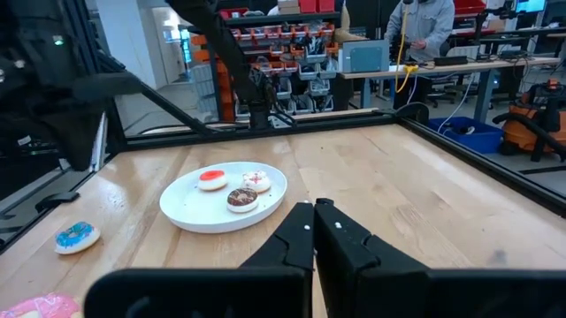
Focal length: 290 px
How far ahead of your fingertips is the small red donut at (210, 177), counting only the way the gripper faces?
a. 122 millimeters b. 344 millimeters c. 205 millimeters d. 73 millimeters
b.

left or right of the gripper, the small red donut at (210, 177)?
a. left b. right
a.

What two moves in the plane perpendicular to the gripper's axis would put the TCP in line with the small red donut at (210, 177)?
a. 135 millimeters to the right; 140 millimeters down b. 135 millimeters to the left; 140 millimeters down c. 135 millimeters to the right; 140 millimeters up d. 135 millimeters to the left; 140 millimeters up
b.

